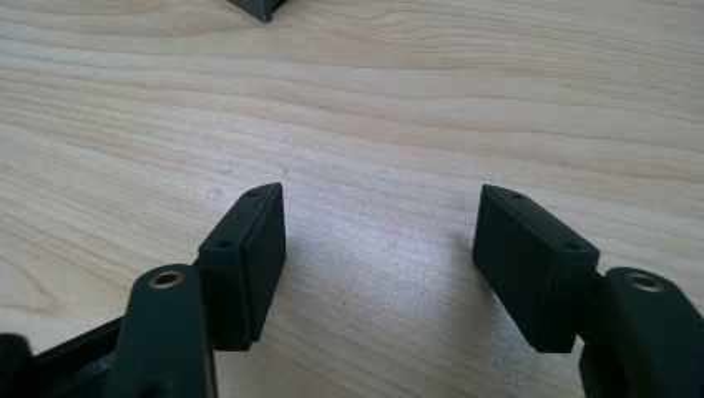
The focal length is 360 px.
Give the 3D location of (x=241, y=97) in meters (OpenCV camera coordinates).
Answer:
(-0.042, -0.039, 0.137)

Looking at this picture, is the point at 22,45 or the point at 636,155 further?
the point at 22,45

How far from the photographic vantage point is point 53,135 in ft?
0.42

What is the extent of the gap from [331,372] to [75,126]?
0.12 meters

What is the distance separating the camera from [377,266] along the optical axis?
104 mm

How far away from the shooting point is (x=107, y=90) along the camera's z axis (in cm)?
13.9

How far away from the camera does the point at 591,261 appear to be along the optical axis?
0.06 m

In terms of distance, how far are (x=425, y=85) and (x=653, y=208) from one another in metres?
0.09

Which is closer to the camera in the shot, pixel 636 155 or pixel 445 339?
pixel 445 339

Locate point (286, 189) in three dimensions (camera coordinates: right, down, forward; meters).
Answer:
(-0.021, -0.003, 0.117)

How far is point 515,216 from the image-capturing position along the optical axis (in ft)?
0.25

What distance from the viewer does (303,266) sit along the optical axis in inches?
4.12

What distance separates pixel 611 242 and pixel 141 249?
0.461ft

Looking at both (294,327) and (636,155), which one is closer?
(294,327)

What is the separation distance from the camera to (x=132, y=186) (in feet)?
0.39

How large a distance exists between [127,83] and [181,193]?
0.196 feet

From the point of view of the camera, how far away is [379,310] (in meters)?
0.10
